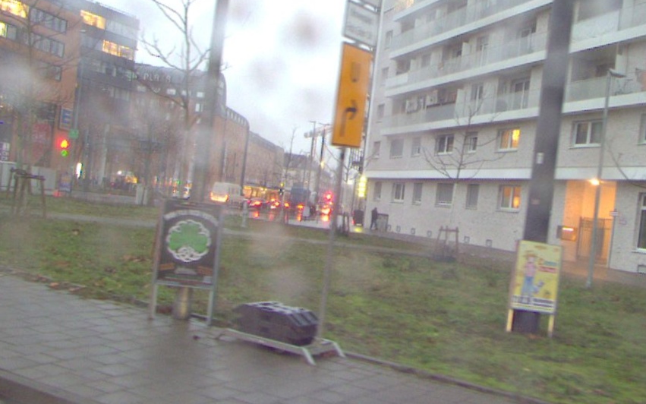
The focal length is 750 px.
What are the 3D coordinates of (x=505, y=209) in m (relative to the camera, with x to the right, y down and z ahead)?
(10.19, 0.44, 41.02)

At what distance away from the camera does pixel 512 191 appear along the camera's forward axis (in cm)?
4049

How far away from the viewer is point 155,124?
4309 centimetres

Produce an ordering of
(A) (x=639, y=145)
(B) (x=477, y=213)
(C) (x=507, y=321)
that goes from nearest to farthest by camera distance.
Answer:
(C) (x=507, y=321), (A) (x=639, y=145), (B) (x=477, y=213)

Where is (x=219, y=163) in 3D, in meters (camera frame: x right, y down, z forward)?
(-1.09, -0.39, 8.11)

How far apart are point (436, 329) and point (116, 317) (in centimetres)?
379

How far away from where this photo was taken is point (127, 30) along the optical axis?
12.6 m

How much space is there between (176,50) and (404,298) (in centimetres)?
557

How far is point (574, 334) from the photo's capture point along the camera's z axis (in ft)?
33.1

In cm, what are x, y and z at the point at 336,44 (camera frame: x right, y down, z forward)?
(14, -137, 684)

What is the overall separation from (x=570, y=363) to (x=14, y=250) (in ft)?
30.2

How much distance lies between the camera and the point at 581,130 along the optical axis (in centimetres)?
3459

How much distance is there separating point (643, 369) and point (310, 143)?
15.4 feet

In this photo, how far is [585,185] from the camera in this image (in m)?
35.9

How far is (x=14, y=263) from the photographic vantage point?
11080 mm

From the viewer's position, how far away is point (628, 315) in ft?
43.6

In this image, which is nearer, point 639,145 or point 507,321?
point 507,321

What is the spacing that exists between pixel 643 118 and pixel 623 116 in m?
1.16

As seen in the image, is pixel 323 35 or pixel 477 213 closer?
pixel 323 35

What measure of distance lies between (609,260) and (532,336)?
2464 centimetres

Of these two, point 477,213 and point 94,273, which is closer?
point 94,273

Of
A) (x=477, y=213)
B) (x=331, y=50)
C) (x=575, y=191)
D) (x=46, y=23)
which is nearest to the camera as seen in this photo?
(x=331, y=50)

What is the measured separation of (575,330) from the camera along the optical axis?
411 inches
